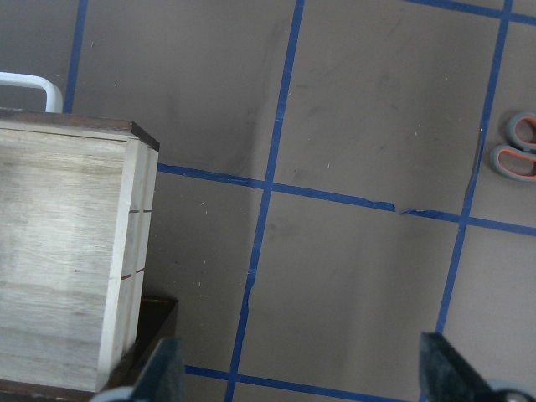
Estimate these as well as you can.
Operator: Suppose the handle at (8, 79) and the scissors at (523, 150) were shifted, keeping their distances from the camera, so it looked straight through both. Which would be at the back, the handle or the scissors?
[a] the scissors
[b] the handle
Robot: [a] the scissors
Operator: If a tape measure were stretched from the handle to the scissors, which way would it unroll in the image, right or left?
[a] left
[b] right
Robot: [b] right
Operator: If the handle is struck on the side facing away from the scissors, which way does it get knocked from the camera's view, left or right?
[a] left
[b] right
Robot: [b] right
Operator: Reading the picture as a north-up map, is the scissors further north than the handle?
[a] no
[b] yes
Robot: [a] no
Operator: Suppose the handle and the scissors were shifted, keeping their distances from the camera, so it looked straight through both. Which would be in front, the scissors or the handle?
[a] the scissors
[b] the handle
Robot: [b] the handle
